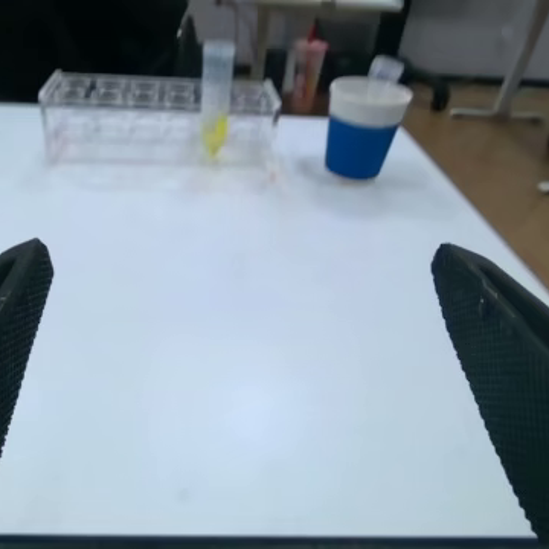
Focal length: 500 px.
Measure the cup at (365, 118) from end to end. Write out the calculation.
Actual span: about 10.1 cm
Endpoints: (354, 177), (373, 80)
Span in pixels = sqrt((373 - 354)^2 + (177 - 80)^2) = 99 px
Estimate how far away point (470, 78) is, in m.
3.365
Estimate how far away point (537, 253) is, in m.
1.758
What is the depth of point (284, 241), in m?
0.432
